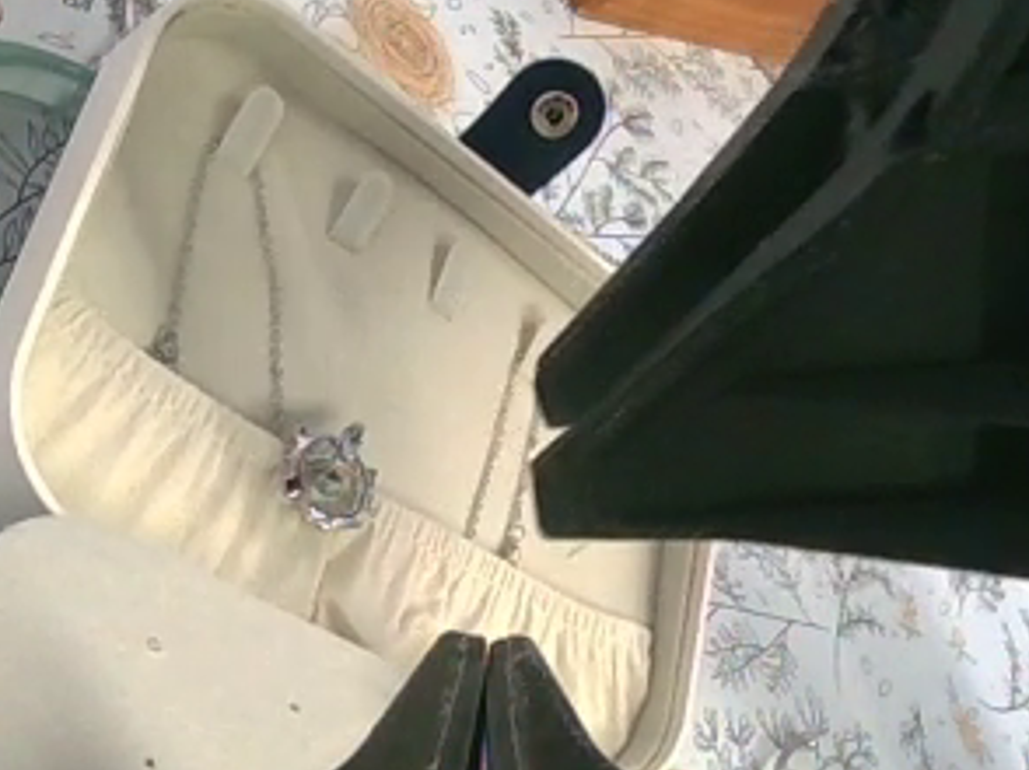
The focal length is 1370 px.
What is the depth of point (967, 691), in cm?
49.5
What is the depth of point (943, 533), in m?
0.19
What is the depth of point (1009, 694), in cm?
52.7
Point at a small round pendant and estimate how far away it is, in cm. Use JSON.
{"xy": [327, 474], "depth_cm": 24.2}
